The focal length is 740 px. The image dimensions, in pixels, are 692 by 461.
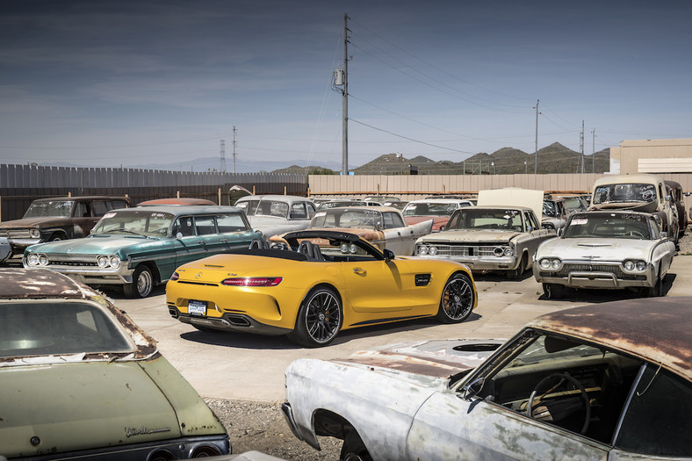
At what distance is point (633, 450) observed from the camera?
2.87 metres

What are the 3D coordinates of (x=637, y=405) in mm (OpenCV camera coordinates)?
(1167, 701, 2961)

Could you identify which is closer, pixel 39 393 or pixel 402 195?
pixel 39 393

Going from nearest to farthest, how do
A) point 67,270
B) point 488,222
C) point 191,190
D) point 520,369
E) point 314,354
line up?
1. point 520,369
2. point 314,354
3. point 67,270
4. point 488,222
5. point 191,190

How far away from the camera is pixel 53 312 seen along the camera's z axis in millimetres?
4535

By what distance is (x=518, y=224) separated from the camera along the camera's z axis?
52.0ft

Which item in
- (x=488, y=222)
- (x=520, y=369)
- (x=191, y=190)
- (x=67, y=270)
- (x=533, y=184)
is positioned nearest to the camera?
(x=520, y=369)

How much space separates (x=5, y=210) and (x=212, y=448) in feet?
73.8

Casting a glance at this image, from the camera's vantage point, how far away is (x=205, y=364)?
778cm

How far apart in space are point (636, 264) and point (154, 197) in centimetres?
2414

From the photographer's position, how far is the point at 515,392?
402 cm

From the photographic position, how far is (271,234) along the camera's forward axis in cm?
1748

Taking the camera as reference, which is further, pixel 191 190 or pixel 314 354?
pixel 191 190

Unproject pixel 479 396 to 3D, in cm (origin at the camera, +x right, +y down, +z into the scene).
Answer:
(66, 82, 365)

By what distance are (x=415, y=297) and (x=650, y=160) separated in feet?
174

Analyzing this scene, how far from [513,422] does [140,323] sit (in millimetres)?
7739

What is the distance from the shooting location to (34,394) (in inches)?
143

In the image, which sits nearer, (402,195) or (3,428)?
(3,428)

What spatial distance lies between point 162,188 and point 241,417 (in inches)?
1175

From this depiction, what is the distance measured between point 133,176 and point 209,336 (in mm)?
24729

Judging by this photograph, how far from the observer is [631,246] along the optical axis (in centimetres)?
1186

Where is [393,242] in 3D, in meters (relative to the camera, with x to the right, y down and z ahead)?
(1.05, 0.27, 16.25)

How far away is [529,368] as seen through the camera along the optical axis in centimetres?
416
